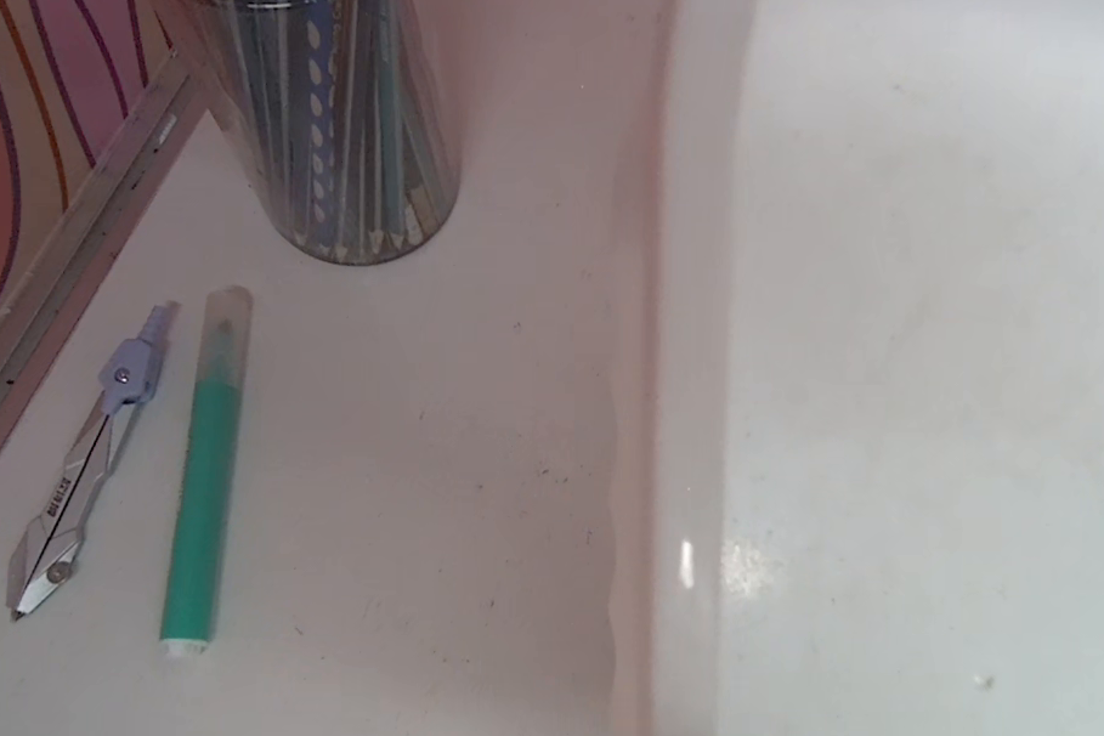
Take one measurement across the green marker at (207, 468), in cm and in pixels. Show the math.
Actual size ≈ 14.1 cm
Endpoints: (184, 654), (230, 288)
Apparent size = sqrt((230 - 184)^2 + (654 - 288)^2) = 369 px
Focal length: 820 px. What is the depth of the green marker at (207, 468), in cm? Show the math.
Distance from the camera = focal length * actual size / apparent size = 820 * 14.1 / 369 = 31.3 cm
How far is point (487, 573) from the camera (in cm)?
32.2
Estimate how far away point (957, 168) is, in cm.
13.5
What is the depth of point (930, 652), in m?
0.148
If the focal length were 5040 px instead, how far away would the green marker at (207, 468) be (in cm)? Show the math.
Distance from the camera = focal length * actual size / apparent size = 5040 * 14.1 / 369 = 192.6 cm
